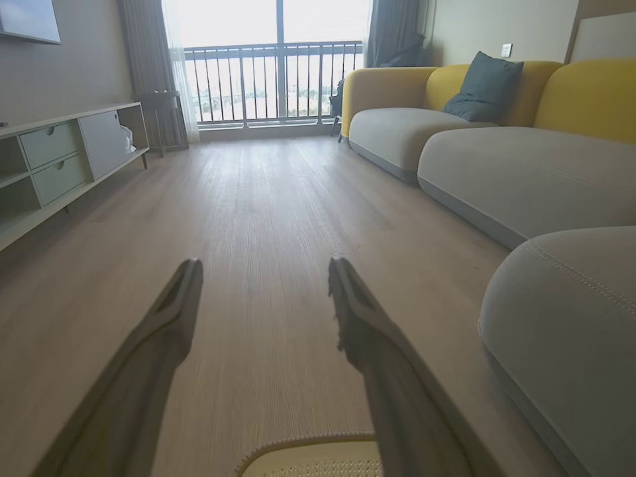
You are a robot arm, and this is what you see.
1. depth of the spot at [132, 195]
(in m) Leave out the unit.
1.81
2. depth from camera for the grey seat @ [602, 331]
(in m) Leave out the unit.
0.47
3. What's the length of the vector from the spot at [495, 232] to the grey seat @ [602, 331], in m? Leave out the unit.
0.84
